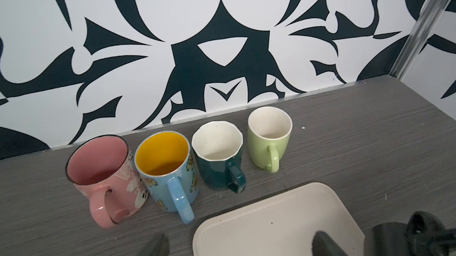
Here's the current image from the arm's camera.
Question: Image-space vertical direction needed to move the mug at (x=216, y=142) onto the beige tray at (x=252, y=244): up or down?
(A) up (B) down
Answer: B

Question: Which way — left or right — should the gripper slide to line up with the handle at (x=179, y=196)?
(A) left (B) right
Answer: A

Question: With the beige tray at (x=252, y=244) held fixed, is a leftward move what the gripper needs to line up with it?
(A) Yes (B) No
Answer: B

